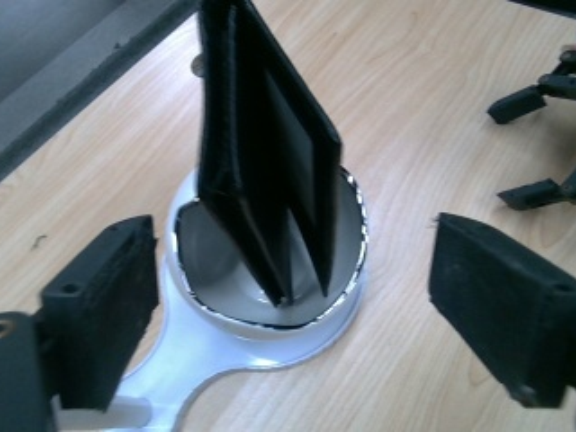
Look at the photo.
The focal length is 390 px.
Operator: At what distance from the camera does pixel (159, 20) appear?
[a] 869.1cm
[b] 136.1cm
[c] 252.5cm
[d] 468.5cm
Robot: b
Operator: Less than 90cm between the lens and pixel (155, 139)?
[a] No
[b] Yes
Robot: b
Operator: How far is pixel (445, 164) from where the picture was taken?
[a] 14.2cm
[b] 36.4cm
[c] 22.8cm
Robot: b
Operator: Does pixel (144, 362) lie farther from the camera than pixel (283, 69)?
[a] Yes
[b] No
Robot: a
